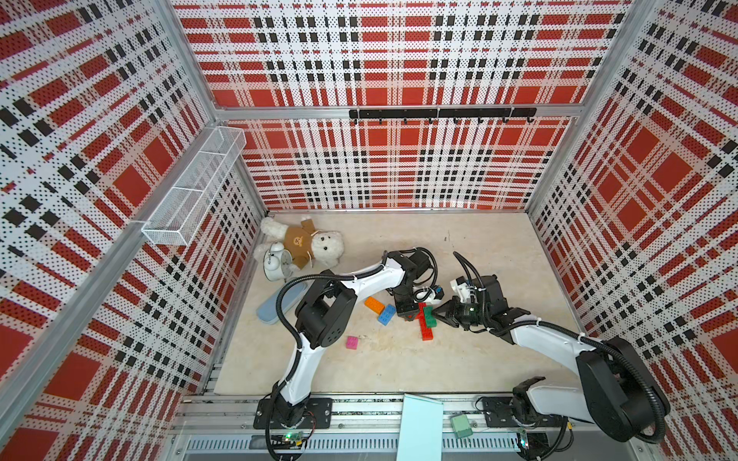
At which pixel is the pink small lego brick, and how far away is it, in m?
(352, 342), 0.858 m
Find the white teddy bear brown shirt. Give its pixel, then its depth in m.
(308, 245), 1.021 m
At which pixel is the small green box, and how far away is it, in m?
(461, 426), 0.713 m
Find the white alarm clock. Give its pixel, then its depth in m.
(278, 264), 0.931 m
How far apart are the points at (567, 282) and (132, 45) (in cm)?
143.3
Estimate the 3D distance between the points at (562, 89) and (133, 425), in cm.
143.2
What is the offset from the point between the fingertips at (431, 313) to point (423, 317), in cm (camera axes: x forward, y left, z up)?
3.7, 2.0, -2.1
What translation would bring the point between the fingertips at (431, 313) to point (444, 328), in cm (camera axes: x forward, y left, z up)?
4.6, -4.8, -5.9
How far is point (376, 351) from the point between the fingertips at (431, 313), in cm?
20.5
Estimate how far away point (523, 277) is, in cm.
102.0
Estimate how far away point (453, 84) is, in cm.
86.6
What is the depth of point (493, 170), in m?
1.131
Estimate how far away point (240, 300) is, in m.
0.988
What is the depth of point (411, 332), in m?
0.891
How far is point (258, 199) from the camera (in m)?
1.196
